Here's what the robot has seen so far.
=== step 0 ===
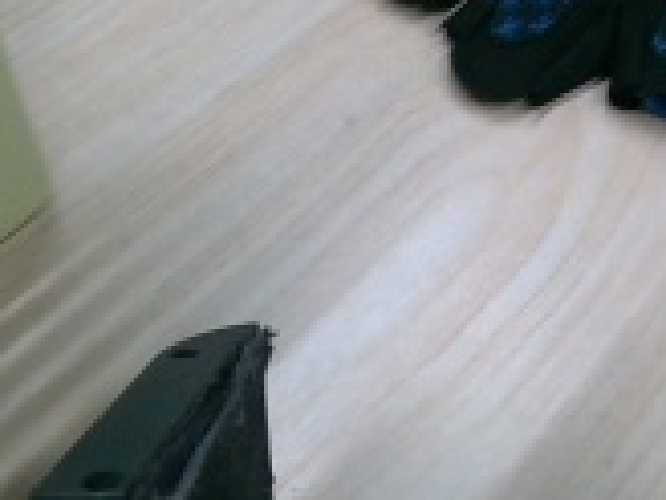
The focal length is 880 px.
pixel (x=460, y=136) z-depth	0.16 metres
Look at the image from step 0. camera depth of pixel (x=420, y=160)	0.15 metres
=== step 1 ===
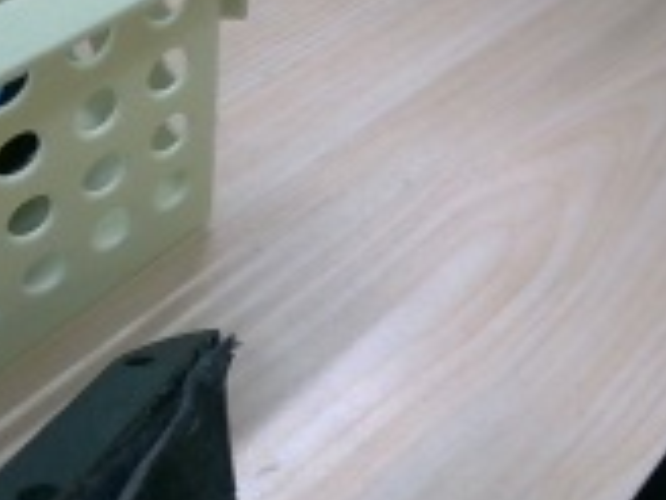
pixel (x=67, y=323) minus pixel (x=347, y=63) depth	-0.06 metres
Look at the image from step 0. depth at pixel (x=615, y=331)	0.14 metres
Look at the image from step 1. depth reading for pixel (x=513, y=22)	0.27 metres
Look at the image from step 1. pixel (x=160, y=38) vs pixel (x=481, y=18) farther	pixel (x=481, y=18)
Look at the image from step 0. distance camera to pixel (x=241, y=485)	0.09 metres
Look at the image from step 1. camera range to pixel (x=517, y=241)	0.22 metres
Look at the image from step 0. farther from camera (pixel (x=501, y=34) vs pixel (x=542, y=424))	pixel (x=501, y=34)
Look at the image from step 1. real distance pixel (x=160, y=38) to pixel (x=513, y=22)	0.15 metres
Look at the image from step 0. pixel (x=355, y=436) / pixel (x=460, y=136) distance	0.06 metres
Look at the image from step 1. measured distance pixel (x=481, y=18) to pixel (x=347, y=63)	0.05 metres
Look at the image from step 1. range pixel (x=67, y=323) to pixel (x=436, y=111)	0.11 metres
